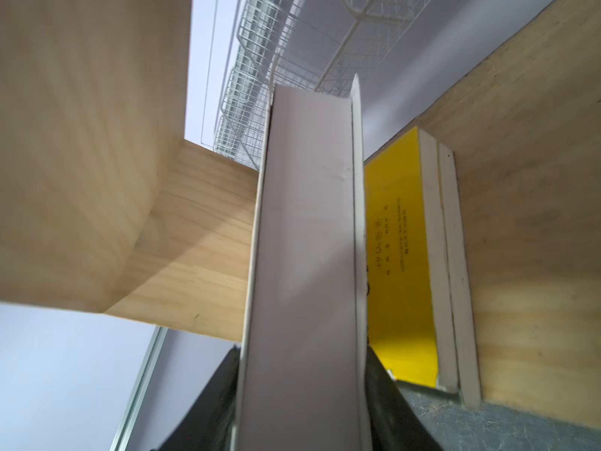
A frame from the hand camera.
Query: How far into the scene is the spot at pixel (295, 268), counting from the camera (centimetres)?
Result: ~8.9 centimetres.
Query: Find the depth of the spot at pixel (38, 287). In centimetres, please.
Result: ~11.8 centimetres.
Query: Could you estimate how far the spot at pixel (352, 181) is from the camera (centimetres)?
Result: ~10.6 centimetres.
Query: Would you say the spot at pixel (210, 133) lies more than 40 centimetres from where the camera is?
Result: Yes.
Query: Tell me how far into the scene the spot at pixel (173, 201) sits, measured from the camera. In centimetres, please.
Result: ~28.9 centimetres.
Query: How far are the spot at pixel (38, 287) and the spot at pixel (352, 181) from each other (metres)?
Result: ~0.152 metres.
